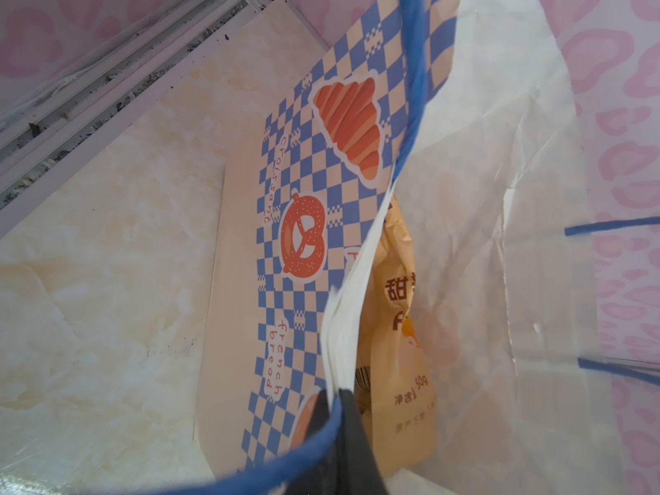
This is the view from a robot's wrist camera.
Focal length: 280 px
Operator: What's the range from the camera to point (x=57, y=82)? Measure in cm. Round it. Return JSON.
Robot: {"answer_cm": 30}
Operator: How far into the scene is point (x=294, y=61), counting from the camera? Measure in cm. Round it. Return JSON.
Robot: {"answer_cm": 40}
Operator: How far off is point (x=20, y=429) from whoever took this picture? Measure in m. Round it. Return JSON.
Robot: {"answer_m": 0.22}
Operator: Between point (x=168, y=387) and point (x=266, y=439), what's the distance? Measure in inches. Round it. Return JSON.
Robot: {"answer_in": 7}
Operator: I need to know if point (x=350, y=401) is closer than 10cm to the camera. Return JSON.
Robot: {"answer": true}
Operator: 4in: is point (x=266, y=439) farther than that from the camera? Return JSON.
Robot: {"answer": true}
